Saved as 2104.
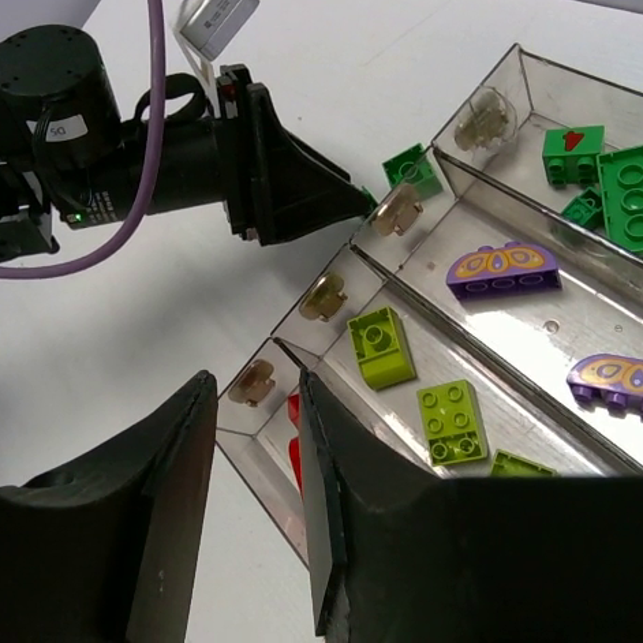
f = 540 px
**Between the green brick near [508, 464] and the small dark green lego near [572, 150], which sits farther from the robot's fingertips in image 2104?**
the small dark green lego

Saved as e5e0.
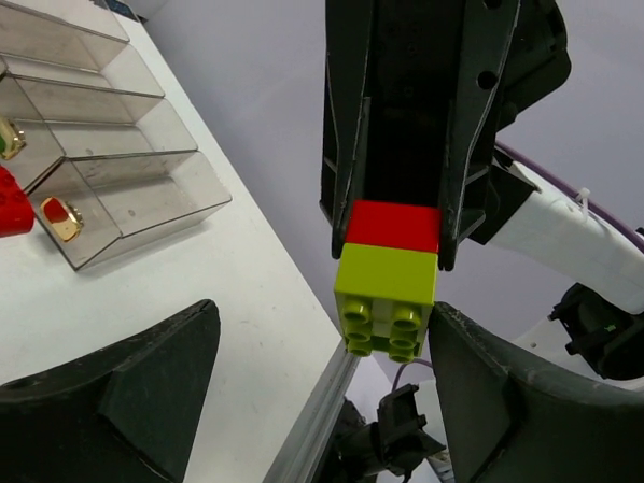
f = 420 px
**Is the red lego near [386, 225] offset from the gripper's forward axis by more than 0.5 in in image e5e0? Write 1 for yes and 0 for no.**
1

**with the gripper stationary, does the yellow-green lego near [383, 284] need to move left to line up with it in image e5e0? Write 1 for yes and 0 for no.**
1

